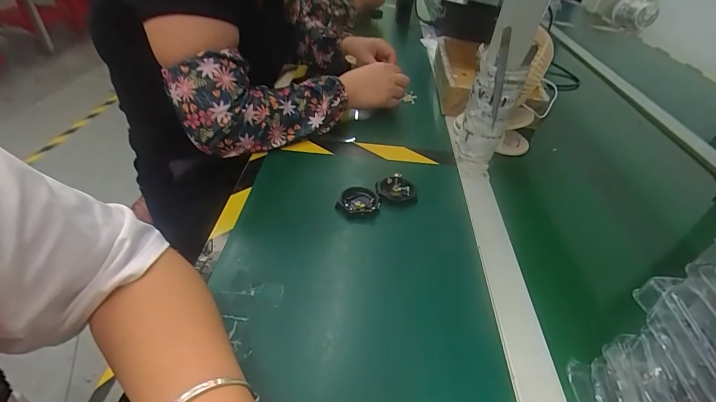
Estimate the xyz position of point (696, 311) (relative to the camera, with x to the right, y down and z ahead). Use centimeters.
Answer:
(21.2, 6.9, 22.6)

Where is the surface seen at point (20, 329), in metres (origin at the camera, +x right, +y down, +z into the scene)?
(-0.206, 0.078, 0.219)

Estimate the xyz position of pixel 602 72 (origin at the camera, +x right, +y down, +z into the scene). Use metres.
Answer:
(0.622, -0.326, 0.915)

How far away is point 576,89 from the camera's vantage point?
0.828 m

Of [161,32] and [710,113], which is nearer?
[161,32]

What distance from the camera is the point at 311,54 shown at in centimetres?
75.9

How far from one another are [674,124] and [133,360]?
1237 millimetres

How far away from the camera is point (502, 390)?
504 millimetres

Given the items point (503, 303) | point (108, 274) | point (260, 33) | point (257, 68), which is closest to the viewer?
point (108, 274)

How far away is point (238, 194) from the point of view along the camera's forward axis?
451 mm

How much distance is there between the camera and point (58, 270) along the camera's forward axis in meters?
0.227

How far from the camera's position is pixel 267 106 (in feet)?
1.638

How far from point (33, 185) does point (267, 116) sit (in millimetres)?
306

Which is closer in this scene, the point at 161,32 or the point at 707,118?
the point at 161,32

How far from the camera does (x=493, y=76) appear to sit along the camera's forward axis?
1.411 feet

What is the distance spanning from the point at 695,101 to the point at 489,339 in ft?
3.248

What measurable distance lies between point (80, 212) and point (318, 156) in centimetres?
32.3

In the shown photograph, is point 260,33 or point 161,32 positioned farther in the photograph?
point 260,33

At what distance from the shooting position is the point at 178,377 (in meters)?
0.217

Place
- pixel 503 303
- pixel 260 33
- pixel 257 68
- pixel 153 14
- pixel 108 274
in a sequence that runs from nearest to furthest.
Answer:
pixel 108 274, pixel 153 14, pixel 503 303, pixel 260 33, pixel 257 68

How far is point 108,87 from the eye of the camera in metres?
1.971

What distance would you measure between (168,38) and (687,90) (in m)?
1.254

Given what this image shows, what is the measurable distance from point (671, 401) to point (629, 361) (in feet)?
0.128
